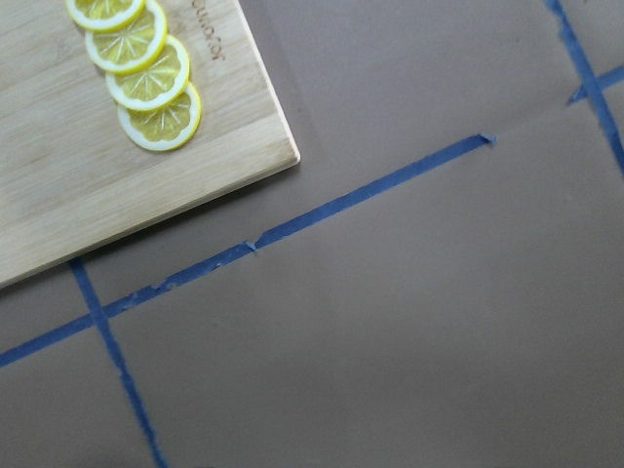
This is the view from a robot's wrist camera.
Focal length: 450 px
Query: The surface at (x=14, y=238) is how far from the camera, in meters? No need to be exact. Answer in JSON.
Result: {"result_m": 0.33}
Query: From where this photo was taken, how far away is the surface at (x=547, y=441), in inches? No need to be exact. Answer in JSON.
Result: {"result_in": 13}
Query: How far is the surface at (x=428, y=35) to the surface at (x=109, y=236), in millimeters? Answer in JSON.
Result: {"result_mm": 272}
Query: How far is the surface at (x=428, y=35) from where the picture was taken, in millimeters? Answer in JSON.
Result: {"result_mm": 326}
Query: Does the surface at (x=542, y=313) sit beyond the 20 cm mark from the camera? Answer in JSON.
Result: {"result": true}
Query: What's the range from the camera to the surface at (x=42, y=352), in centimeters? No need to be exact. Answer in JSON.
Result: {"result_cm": 34}
